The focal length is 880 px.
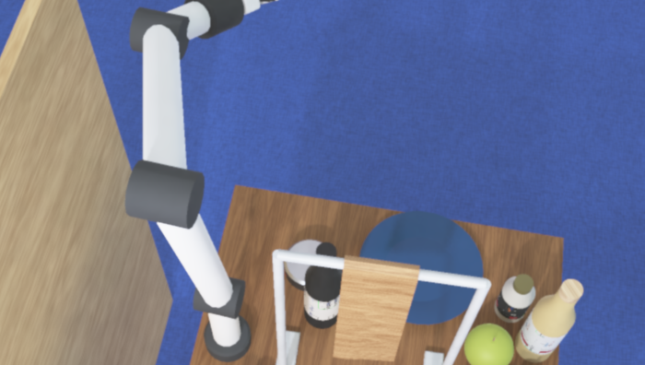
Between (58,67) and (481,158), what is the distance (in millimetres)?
1432

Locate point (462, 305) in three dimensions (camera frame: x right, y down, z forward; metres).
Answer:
(0.230, 0.203, 1.452)

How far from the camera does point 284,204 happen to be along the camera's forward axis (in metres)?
1.553

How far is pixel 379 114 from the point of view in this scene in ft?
8.018

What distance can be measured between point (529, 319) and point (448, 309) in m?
0.148

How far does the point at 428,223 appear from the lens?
152.9cm

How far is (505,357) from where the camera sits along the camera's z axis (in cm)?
136.2

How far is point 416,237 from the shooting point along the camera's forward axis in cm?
152.3

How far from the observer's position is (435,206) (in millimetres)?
2303

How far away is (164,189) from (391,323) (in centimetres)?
39.1

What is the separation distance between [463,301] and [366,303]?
44.8 cm

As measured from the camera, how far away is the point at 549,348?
136.5 cm

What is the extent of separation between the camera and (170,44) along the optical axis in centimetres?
106.5

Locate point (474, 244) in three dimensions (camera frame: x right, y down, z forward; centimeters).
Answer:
(25.9, 10.6, 150.7)

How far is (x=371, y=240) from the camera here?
1.508m

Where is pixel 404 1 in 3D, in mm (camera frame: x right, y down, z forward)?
(247, -542, 2651)
